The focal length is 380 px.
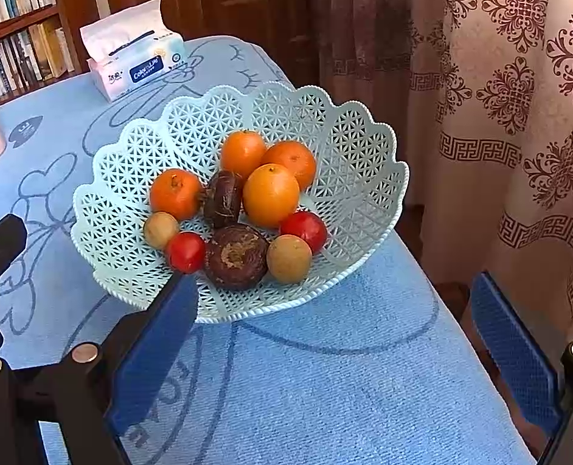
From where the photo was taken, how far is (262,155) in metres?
0.27

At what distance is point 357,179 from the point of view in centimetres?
25.3

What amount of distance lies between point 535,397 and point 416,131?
973mm

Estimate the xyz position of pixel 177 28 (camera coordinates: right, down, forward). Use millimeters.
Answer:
(-415, -710, 1160)

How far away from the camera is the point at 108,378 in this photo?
2.85 inches

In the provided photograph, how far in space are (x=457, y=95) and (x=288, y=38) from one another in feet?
2.81

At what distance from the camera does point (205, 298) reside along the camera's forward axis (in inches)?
8.39

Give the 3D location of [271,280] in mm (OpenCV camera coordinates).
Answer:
(-9, 29, 223)

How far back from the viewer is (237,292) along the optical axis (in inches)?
8.63

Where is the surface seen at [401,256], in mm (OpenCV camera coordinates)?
(73, 16, 232)

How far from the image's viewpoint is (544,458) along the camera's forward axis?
4.4 centimetres

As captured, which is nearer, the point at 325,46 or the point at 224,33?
the point at 325,46

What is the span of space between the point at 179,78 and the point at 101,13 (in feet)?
3.39

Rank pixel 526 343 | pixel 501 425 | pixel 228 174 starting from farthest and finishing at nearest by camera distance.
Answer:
pixel 228 174 > pixel 501 425 > pixel 526 343

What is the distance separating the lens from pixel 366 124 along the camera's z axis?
0.830 ft

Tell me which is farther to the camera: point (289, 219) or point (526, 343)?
point (289, 219)

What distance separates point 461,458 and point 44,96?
659 millimetres

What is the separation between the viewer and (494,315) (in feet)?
0.29

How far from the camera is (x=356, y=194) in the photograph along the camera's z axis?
24.7 centimetres

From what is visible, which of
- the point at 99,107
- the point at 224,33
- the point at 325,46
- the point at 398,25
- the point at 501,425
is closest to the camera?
the point at 501,425

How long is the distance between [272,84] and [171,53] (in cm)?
23.8

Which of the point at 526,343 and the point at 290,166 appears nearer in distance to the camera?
the point at 526,343

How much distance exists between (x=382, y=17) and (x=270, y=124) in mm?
677
